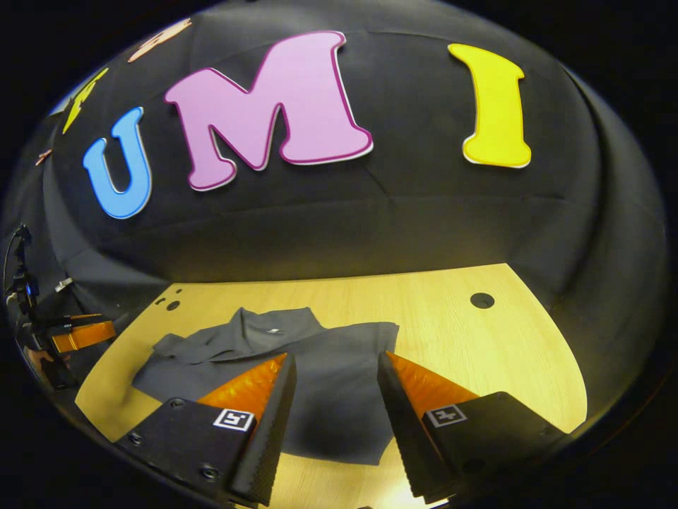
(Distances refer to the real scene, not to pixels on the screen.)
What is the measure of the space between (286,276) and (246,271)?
0.363 ft

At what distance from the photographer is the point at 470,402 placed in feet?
0.211

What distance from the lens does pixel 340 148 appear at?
329 millimetres

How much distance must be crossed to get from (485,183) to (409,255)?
24.1 centimetres

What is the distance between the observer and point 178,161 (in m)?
0.333

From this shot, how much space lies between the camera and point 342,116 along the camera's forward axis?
291 millimetres

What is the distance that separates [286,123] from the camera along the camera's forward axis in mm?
298

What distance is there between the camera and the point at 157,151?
1.020 ft

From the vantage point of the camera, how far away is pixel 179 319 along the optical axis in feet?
1.618

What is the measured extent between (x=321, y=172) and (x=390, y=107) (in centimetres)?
17.2

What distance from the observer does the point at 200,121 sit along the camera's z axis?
283mm

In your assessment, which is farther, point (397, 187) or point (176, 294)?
point (176, 294)

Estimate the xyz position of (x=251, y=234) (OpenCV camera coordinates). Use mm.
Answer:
(-187, -50, 461)

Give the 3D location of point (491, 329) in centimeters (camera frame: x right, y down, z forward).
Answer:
(26.7, 14.4, 30.9)

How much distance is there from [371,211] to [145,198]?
51.9cm

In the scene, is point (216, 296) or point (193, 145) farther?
point (216, 296)

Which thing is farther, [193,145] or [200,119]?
[193,145]

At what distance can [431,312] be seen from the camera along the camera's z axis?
39.2 cm

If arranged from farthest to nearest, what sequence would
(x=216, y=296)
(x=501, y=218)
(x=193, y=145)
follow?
(x=216, y=296) → (x=501, y=218) → (x=193, y=145)

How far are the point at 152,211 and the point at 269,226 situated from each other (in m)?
0.320

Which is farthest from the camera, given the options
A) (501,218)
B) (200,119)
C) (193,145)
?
(501,218)

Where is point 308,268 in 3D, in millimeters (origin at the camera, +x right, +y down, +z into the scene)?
(-71, 39, 533)

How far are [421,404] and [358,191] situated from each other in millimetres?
366
